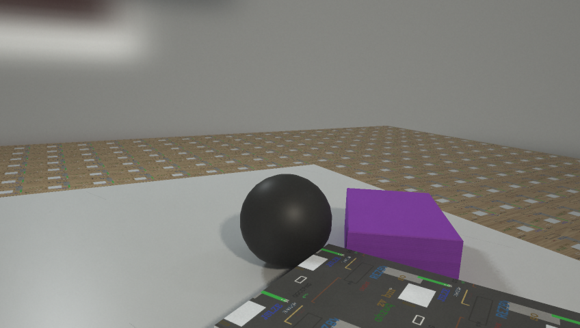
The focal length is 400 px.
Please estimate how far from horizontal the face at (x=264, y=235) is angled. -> Approximately 90°.
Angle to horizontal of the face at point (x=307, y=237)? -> Approximately 90°.
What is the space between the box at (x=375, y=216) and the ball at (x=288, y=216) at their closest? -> Approximately 1.1 centimeters.
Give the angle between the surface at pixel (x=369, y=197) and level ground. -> Approximately 0°.
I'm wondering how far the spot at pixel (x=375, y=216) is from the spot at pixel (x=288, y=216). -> Approximately 7.3 centimeters.
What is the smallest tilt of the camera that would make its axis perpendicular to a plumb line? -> Approximately 13°.
